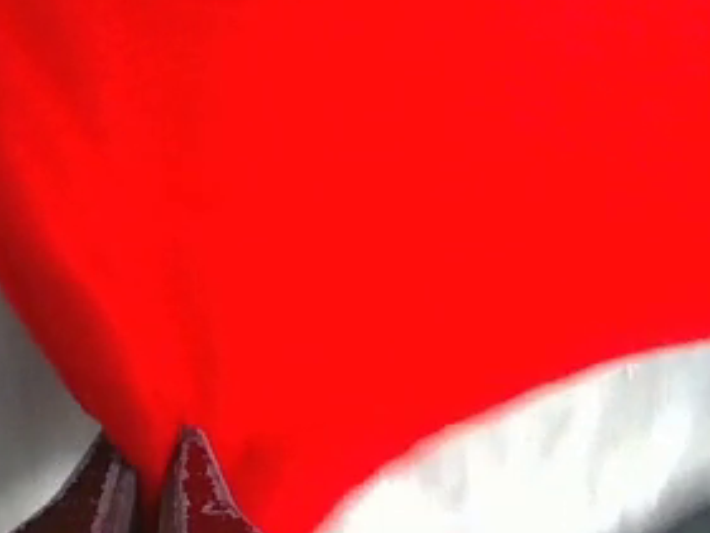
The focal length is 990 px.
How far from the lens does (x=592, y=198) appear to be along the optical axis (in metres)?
0.217

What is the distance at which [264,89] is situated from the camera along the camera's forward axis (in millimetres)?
149

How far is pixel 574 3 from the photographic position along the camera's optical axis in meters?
0.198

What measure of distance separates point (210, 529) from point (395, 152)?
0.293 ft

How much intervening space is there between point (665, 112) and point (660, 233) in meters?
0.027

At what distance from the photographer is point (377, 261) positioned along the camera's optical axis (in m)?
0.175

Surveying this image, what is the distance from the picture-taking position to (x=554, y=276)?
21.5cm

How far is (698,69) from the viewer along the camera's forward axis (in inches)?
8.95

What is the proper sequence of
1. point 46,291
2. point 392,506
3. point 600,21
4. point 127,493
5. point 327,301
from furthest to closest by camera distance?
point 392,506, point 600,21, point 327,301, point 46,291, point 127,493

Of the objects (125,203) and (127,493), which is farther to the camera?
(125,203)

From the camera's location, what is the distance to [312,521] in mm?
179

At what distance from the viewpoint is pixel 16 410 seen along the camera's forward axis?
15.9 centimetres

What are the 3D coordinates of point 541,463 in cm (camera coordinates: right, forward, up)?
(5.0, 27.5, -5.3)

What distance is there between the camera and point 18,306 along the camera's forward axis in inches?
5.24

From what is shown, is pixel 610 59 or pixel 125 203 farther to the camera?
pixel 610 59

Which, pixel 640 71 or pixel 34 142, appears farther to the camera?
pixel 640 71

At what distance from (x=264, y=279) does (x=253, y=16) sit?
0.131 ft

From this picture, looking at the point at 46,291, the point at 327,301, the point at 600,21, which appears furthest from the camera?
the point at 600,21

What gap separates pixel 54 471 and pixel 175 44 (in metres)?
0.078

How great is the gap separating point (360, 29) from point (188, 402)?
6.4cm

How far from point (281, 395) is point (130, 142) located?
0.051 meters

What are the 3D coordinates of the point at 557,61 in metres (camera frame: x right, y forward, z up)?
(0.037, 0.198, 0.039)

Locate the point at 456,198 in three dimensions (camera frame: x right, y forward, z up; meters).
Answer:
(0.018, 0.186, 0.012)
